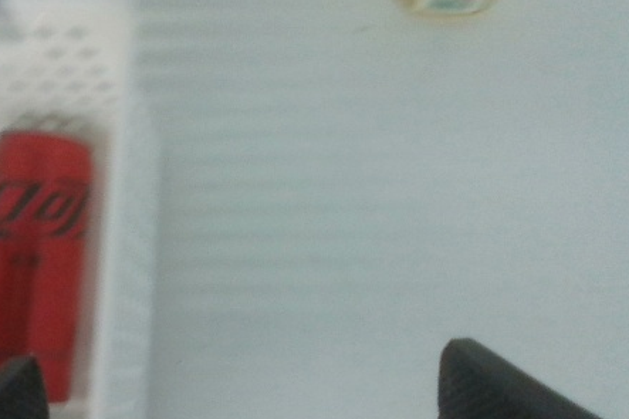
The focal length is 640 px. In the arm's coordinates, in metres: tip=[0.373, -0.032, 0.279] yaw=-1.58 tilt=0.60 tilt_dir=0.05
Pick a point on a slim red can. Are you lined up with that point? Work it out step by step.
Slim red can: at (37, 273)
Where the gripper would land if lowered vertically: (262, 387)
Offset right in the picture ≈ -0.110 m
Offset up in the picture ≈ 0.059 m
Picture right, in the arm's axes = (cos(yaw), sin(yaw)) = (cos(-1.58), sin(-1.58)) = (-0.009, -1.000)
Picture up, in the arm's axes = (-sin(yaw), cos(yaw)) = (1.000, -0.009)
Move = offset right × picture right + offset up × picture up = -0.110 × (-0.009, -1.000) + 0.059 × (1.000, -0.009) = (0.060, 0.109) m
Target = tip + move = (0.373, -0.032) + (0.060, 0.109) = (0.433, 0.077) m
Length of the move = √(0.060² + 0.109²) = 0.124 m
Lined up (within 0.02 m)? 0.124 ≥ 0.02, so no
